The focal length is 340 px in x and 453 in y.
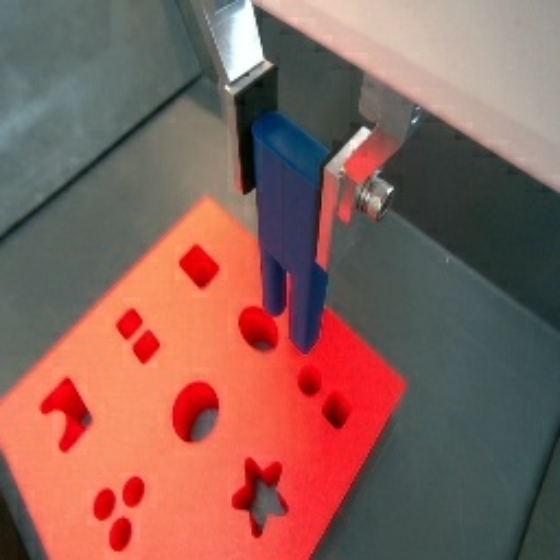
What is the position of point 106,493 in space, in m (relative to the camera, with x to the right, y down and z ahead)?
(-0.119, 0.114, 0.240)

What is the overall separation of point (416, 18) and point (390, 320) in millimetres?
295

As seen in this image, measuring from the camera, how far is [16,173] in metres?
0.42

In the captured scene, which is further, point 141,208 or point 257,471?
point 141,208

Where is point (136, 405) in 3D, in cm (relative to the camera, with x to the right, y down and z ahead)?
(-10.6, 7.3, 26.2)

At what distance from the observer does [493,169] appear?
293mm

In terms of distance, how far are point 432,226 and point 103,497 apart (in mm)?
354

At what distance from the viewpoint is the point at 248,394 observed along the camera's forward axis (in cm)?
26.1

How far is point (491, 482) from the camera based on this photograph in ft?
0.89

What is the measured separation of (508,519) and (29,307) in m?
0.47

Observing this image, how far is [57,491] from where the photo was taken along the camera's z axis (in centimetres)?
23.9

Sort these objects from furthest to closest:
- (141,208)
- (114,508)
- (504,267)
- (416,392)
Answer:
(141,208)
(504,267)
(416,392)
(114,508)

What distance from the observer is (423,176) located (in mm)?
342

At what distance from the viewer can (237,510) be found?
0.23 meters

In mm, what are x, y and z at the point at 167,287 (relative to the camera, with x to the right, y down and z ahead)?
(-96, 5, 307)

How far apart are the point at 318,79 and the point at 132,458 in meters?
0.32

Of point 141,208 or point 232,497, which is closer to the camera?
point 232,497

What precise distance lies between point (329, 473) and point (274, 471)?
40 millimetres

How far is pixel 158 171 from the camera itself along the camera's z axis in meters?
0.45

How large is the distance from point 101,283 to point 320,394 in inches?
10.29

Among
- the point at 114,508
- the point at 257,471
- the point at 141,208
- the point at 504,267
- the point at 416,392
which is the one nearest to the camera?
the point at 114,508

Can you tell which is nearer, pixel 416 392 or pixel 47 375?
pixel 47 375

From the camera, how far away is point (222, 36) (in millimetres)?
121
